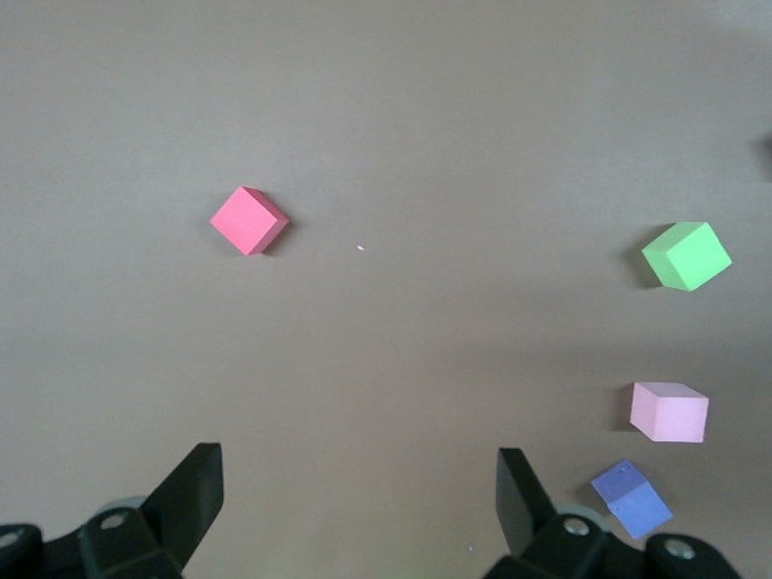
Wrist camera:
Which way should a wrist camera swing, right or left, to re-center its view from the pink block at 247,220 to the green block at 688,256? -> right
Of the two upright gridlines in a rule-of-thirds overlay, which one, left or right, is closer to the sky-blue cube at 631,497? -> right
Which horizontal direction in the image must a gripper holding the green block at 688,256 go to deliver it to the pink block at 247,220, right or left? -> left
